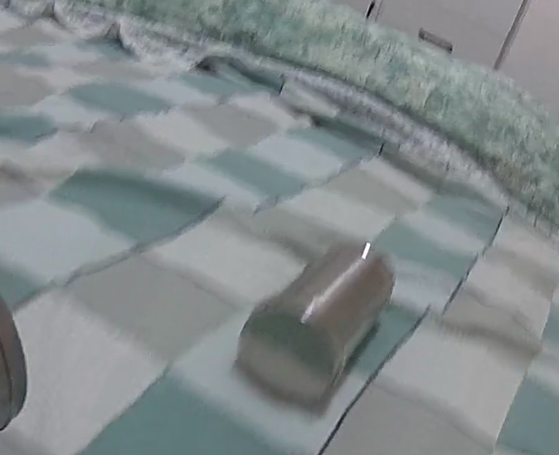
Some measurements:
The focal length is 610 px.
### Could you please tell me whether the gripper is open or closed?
The gripper can't be seen clearly enough to tell, as only a curved edge of something shows at the left of the photo.

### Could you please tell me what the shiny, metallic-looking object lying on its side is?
It looks like a metal cylinder, possibly a tumbler or a container.

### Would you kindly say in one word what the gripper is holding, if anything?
Nothing

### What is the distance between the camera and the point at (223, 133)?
About 76.4 cm

